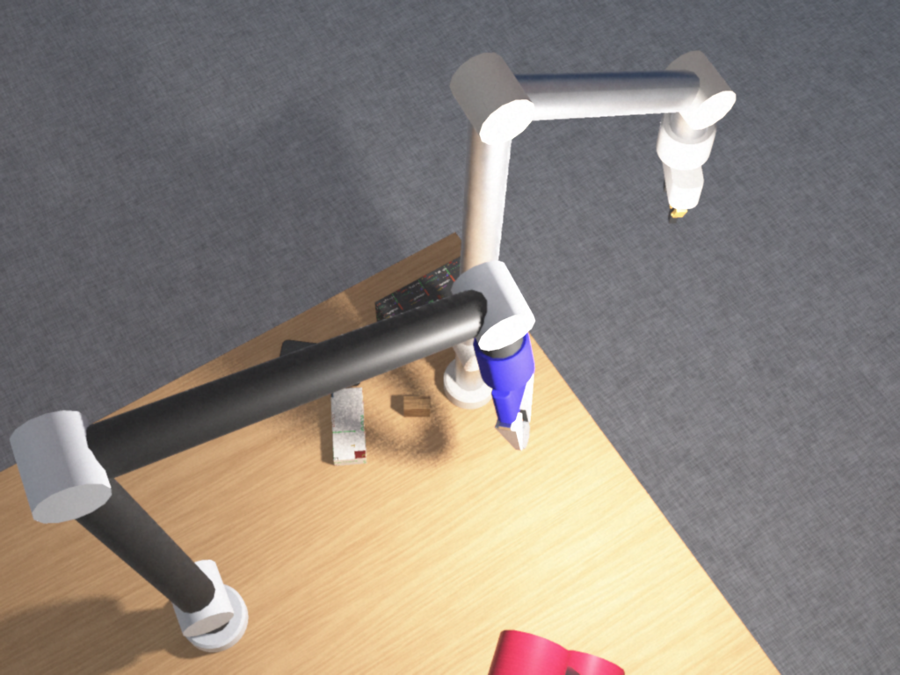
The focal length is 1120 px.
How far is pixel column 412, row 399 to pixel column 194, row 448, in centimetres? Roughly is fine. Digits only. -> 36
Is pixel column 572, row 664 further away from the camera than pixel column 194, row 448? -> no
The block at column 417, row 406 — depth, in centimetres? Roughly is fine. Digits only. -> 180
Please tell me whether the box at column 348, row 427 or pixel column 848, row 465 is farther from the camera. -> pixel column 848, row 465
Can you tell how far pixel column 163, row 375 is from the camera, in centimetres? Roughly is fine. Digits only. -> 286
